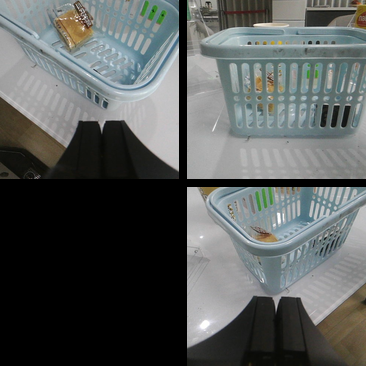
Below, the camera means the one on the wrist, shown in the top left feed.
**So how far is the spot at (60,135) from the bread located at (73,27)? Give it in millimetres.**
Somewhere around 241 millimetres.

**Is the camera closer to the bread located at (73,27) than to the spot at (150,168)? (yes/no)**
no

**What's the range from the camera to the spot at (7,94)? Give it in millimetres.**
422 millimetres or so.

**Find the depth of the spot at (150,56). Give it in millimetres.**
Its depth is about 413 millimetres.

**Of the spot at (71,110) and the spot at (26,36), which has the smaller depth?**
It looks like the spot at (26,36) is nearer.

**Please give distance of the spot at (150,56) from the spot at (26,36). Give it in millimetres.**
It comes to 275 millimetres.

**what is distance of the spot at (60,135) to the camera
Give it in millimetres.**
Looks like 391 millimetres.

